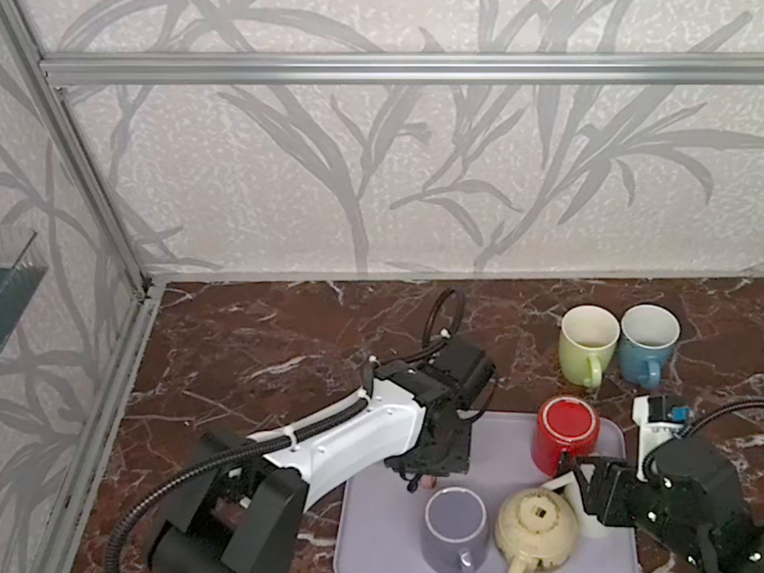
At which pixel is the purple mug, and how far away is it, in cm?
(455, 526), 85.9 cm
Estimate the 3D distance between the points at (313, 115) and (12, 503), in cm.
66.5
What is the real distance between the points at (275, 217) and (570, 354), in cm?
53.6
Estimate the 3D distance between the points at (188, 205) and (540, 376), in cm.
62.5
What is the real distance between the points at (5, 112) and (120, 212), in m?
0.25
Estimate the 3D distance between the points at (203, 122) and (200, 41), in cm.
12.6
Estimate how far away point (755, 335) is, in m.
1.17
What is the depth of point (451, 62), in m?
0.97
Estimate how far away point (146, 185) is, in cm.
113.6
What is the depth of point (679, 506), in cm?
65.8
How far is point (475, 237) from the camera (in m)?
1.23
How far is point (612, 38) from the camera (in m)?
0.97
